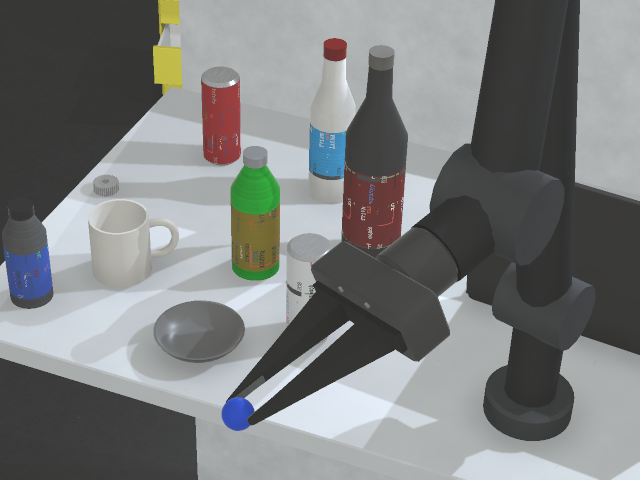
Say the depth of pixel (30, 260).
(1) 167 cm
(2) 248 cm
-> (1)
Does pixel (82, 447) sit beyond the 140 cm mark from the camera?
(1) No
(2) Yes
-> (2)
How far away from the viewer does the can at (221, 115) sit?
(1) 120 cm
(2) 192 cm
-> (2)
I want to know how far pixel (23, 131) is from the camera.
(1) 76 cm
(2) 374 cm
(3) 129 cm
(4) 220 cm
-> (2)
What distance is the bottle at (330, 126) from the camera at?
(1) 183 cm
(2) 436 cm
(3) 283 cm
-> (1)
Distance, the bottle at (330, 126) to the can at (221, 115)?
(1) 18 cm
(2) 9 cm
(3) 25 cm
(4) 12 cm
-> (1)
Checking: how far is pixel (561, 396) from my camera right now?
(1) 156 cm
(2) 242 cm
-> (1)
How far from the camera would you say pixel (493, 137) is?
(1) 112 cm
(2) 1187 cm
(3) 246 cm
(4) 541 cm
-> (1)
